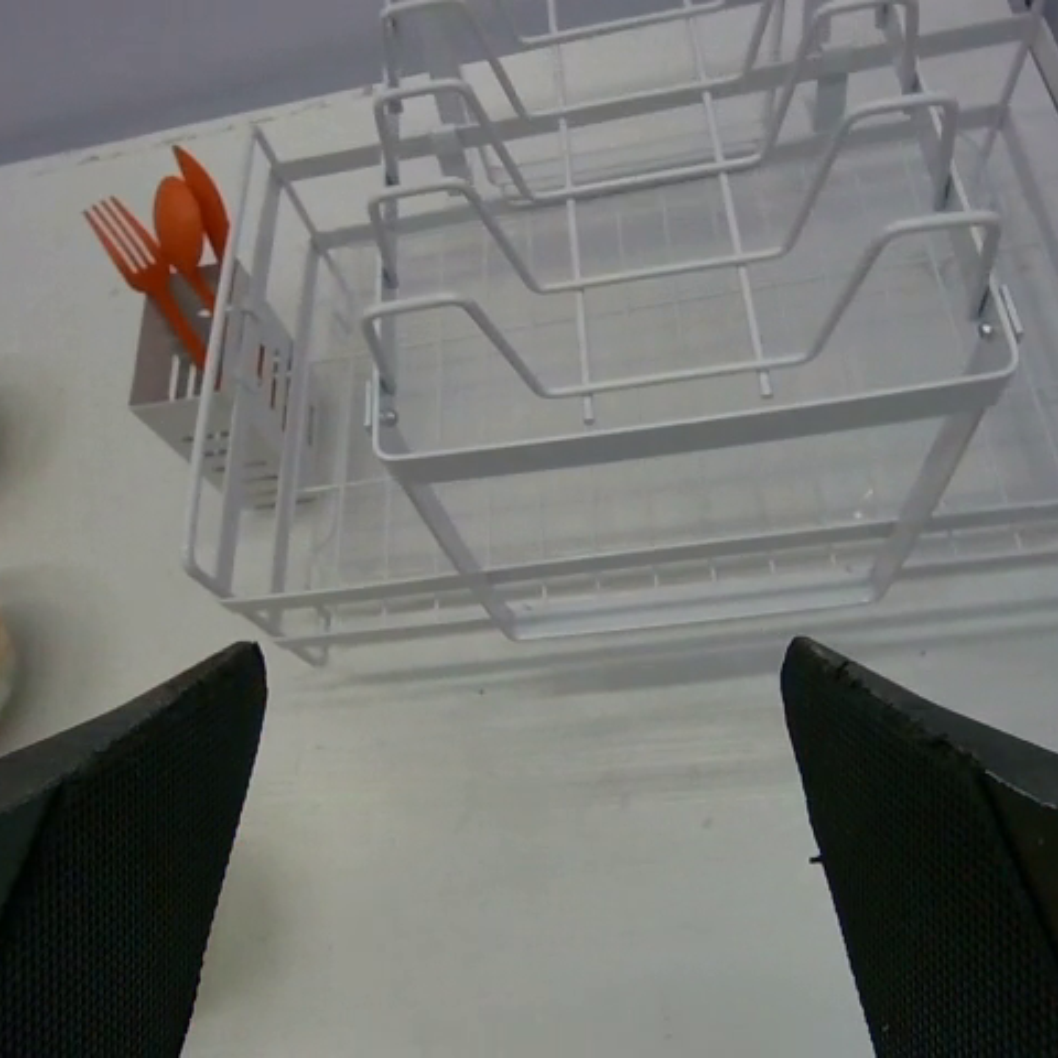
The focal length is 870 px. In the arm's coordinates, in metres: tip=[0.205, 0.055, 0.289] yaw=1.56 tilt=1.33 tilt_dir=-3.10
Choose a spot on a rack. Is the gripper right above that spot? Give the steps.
Rack: at (737, 364)
Where the gripper would land: (655, 843)
Error right in the picture ≈ 0.059 m
Error up in the picture ≈ 0.226 m
Picture right, in the arm's axes = (cos(yaw), sin(yaw)) = (cos(1.56), sin(1.56)) = (0.011, 1.000)
Picture up, in the arm's axes = (-sin(yaw), cos(yaw)) = (-1.000, 0.011)
Move = error right × picture right + error up × picture up = 0.059 × (0.011, 1.000) + 0.226 × (-1.000, 0.011) = (-0.225, 0.061) m
New position = tip + move = (0.205, 0.055) + (-0.225, 0.061) = (-0.020, 0.116) m
Length of the move = √((-0.225)² + 0.061²) = 0.233 m
Lined up (within 0.02 m)? 0.233 ≥ 0.02, so no
